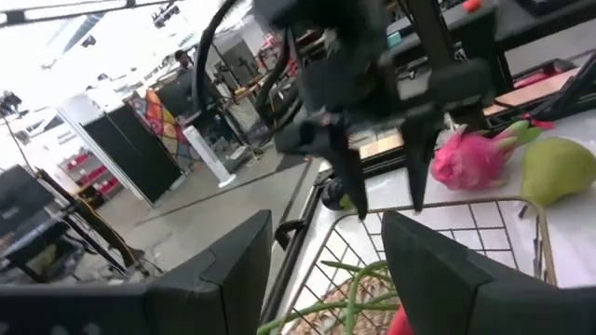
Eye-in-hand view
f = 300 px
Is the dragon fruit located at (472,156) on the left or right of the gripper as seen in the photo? right
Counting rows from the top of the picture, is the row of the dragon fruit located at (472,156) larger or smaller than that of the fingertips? smaller
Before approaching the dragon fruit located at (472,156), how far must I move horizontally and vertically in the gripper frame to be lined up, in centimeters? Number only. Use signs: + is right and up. (25.0, -8.1)
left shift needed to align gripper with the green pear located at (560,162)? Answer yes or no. no
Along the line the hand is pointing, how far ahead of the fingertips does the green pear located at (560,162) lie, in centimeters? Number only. 25.5
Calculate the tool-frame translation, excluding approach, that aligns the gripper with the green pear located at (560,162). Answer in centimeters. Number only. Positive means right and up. (31.0, -6.1)
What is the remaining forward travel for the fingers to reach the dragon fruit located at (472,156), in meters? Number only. 0.340
